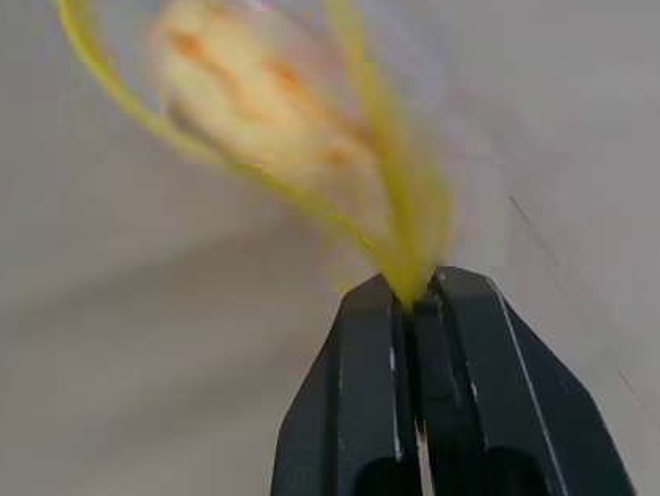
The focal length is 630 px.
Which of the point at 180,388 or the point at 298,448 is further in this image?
the point at 180,388

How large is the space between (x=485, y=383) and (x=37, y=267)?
0.147m

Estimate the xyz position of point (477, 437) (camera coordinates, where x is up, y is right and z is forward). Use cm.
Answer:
(-1.9, 1.5, 6.3)

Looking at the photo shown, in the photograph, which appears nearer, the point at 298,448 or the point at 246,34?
the point at 298,448

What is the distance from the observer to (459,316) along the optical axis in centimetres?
7.5

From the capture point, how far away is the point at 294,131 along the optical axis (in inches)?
7.00

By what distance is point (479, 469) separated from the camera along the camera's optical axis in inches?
2.47

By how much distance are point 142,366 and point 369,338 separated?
11.5 cm

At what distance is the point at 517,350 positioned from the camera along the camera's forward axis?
0.230 ft

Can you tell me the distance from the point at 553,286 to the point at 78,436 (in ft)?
0.546

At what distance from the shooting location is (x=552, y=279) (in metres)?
0.232

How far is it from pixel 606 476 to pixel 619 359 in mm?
188

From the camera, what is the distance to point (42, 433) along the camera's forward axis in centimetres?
15.9

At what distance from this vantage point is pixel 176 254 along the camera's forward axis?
18.8cm

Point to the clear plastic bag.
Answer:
(252, 48)

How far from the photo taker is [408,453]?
0.212 ft

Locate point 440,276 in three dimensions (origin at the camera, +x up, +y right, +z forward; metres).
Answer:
(-0.004, 0.015, 0.084)
